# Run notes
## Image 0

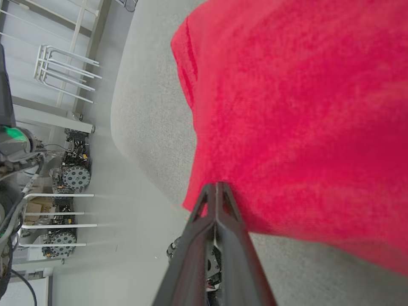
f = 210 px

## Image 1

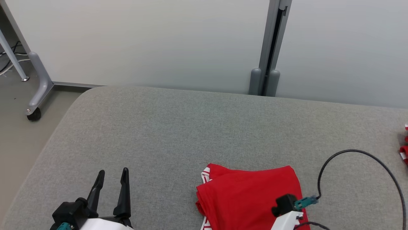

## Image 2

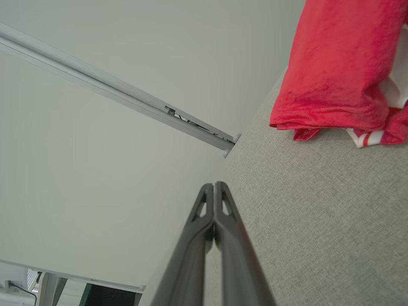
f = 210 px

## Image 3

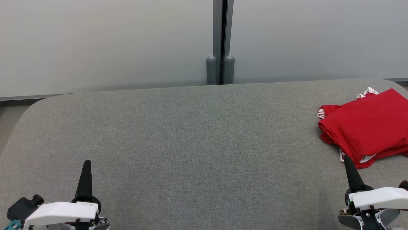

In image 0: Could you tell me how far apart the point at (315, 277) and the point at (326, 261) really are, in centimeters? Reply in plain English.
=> Roughly 1.1 centimeters.
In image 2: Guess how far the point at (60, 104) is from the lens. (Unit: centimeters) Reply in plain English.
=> Close to 67.5 centimeters.
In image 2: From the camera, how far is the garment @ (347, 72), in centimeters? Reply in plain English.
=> About 15.1 centimeters.
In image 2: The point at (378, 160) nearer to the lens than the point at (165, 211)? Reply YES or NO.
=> YES
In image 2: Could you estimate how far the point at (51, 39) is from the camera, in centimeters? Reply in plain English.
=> Somewhere near 58.5 centimeters.
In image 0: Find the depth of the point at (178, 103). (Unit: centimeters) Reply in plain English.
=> The depth is 23.7 centimeters.
